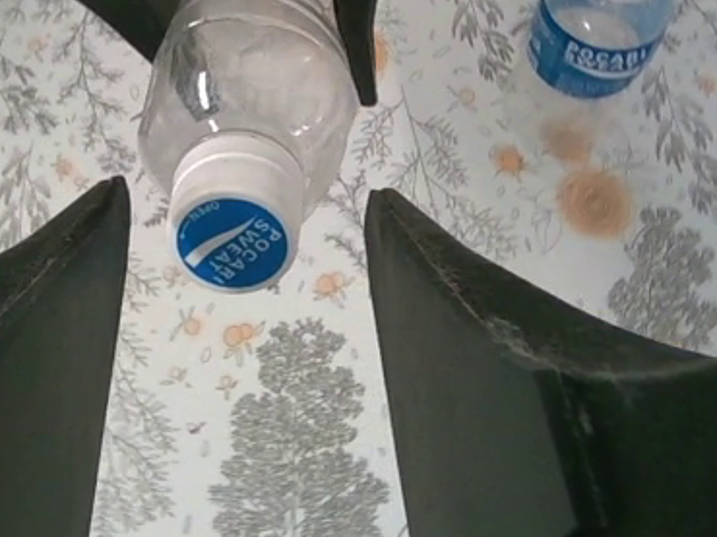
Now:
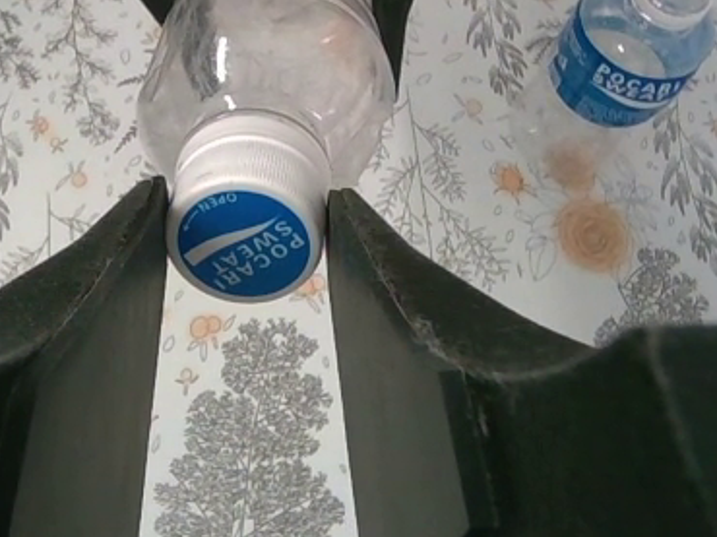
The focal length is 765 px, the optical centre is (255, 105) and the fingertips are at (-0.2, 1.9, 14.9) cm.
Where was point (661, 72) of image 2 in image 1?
[630, 41]
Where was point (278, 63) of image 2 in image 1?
[248, 88]
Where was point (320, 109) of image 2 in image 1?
[292, 122]
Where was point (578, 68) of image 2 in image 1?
[550, 49]
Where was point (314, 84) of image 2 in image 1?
[283, 102]
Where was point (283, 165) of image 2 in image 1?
[257, 173]
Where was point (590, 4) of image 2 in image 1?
out of view
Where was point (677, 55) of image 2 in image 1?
[644, 23]
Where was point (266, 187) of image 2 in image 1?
[242, 193]
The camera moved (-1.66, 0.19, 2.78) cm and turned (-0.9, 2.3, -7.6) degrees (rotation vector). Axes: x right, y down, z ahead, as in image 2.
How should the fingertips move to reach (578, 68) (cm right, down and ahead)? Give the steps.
In image 1: (550, 49)
Lens distortion: small
Corrected for the turn = (550, 49) rotated by (0.9, -2.3, 7.6) degrees = (521, 75)
Shift in x = 521 − 578 = -57 px
Pixels from centre = 521 − 255 = 266 px
Depth = (focal length × move right − pixels from centre × move ahead) / shift = (765 × (-1.66) − 266 × 2.78) / (-57) = (-1269.9 − 739.48) / (-57) = -2009.38 / (-57) = 35.3 cm
Right of the camera = (x − centre x) × depth / focal length = (578 − 255) × 35.3 / 765 = 14.9 cm
Down from the camera = (y − centre y) × depth / focal length = (68 − 105) × 35.3 / 765 = -1.7 cm
From the fingertips = (right, down, depth) − fingertips = (14.9, -1.7, 35.3) − (-0.2, 1.9, 14.9) = (15.1, -3.6, 20.4) cm
If I closed now, would that point be between the fingertips? no
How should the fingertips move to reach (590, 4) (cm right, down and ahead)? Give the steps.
In image 1: out of view, so can't triangulate
Depth ≈ 35.0 cm
Right of the camera = (x − centre x) × depth / focal length = (590 − 255) × 35.0 / 765 = 15.3 cm
Down from the camera = (y − centre y) × depth / focal length = (4 − 105) × 35.0 / 765 = -4.6 cm
From the fingertips = (right, down, depth) − fingertips = (15.3, -4.6, 35.0) − (-0.2, 1.9, 14.9) = (15.5, -6.5, 20.1) cm
If I closed now, would that point be between the fingertips? no
